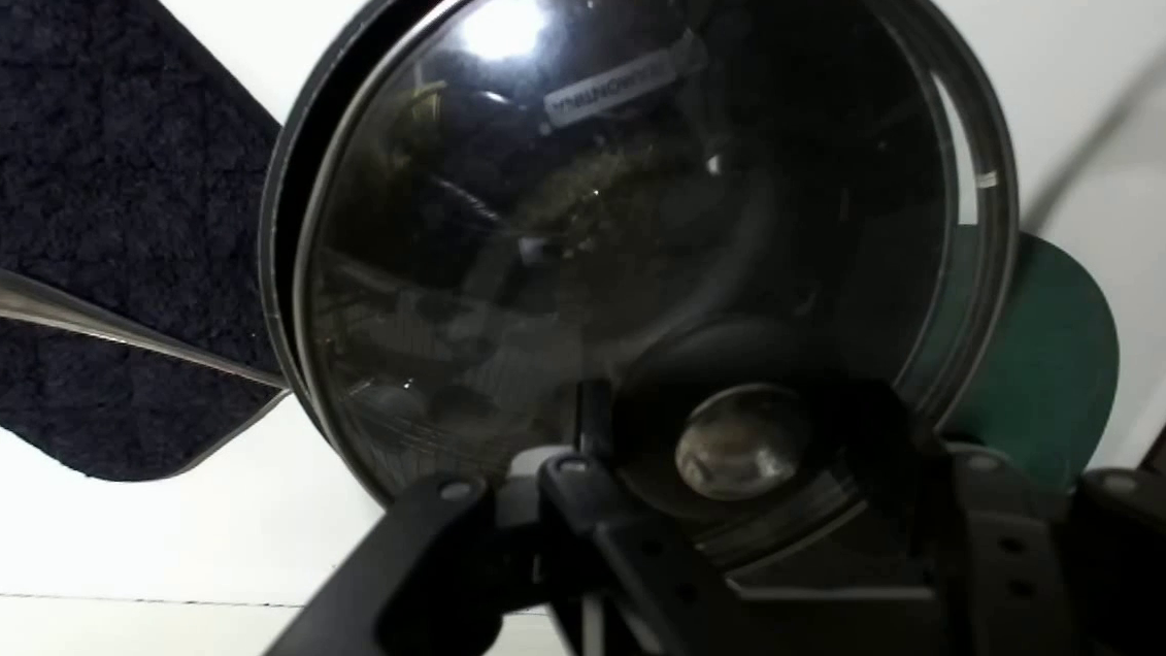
- the knob real width: 31 mm.
- larger camera distance the spoon or the knob: The spoon.
